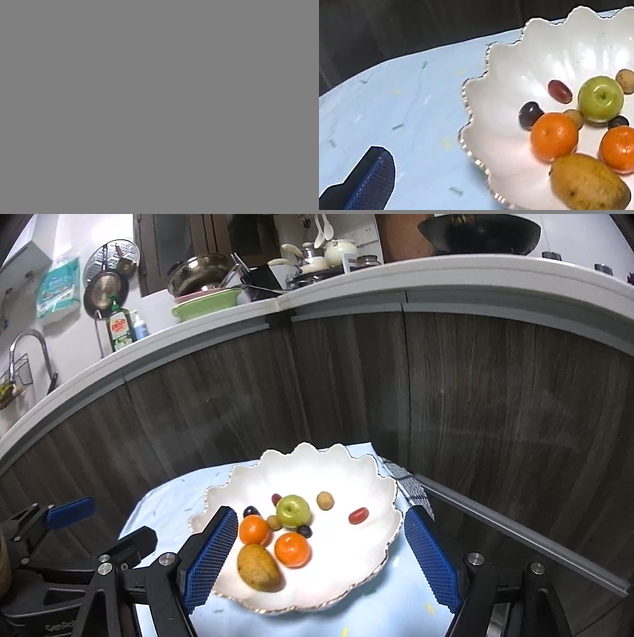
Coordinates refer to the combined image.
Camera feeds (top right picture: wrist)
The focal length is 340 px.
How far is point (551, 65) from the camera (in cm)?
40.7
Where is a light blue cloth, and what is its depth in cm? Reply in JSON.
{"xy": [425, 179], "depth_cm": 32.9}
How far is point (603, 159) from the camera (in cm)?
29.6
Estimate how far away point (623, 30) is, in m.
0.405
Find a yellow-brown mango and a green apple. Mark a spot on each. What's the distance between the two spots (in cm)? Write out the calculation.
Yellow-brown mango: at (589, 191), depth: about 25.9 cm
Green apple: at (600, 99), depth: about 32.9 cm
Offset in the image plane: about 7.2 cm
Depth offset = 32.9 - 25.9 = 7.0 cm
Distance = sqrt(offset in the image plane^2 + depth offset^2) = sqrt(7.2^2 + 7.0^2) = 10.0 cm
